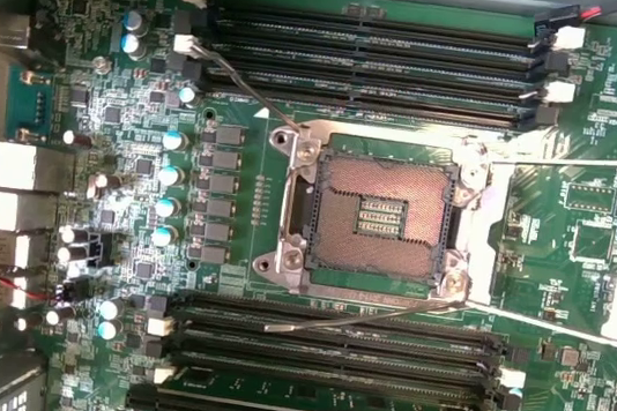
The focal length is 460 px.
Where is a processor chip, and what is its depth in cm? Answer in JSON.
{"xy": [383, 211], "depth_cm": 19.9}
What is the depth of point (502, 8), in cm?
18.4
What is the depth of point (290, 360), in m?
0.204
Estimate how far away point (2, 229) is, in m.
0.179
